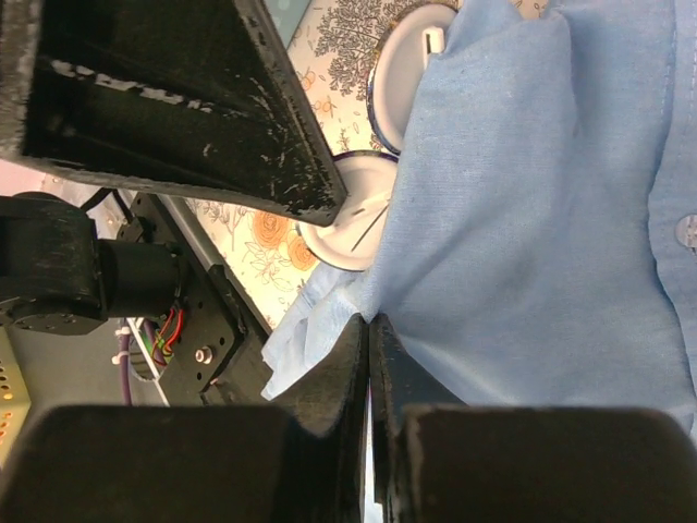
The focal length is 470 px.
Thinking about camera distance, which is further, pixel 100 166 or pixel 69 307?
pixel 69 307

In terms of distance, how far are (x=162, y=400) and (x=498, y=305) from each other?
0.353 metres

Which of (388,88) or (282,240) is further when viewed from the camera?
(282,240)

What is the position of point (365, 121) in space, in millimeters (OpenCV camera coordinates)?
(11, -91, 309)

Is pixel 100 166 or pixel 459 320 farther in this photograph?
pixel 459 320

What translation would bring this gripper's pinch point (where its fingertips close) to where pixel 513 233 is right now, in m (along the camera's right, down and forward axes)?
(0.047, -0.029, 0.002)

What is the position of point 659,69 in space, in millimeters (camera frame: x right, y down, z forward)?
(104, -64, 152)

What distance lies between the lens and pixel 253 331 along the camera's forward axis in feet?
1.170

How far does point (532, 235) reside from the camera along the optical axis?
0.155 meters

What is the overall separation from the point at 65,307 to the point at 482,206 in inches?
11.44

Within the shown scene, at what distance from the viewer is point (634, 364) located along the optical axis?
0.540ft

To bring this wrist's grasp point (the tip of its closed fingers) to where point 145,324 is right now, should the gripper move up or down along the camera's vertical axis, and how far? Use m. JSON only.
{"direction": "down", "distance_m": 0.039}

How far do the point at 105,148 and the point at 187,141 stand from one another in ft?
0.060

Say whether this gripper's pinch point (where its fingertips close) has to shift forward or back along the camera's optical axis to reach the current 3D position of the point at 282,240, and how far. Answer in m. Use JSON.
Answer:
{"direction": "forward", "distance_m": 0.197}

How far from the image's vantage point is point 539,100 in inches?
5.30

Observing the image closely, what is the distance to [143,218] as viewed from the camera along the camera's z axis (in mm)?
442

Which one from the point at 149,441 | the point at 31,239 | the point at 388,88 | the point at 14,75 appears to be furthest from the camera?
the point at 31,239

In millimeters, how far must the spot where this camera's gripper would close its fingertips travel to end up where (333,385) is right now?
62

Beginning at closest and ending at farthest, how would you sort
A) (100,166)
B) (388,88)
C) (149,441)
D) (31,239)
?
1. (149,441)
2. (100,166)
3. (388,88)
4. (31,239)

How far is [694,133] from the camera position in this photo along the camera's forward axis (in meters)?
0.153

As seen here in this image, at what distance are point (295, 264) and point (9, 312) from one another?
18.3 cm

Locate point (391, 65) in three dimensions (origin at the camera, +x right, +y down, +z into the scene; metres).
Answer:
(0.012, -0.055, 0.132)

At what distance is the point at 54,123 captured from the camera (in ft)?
0.337

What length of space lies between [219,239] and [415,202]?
287 millimetres

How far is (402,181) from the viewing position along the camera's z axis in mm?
131

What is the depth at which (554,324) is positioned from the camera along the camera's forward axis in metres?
0.168
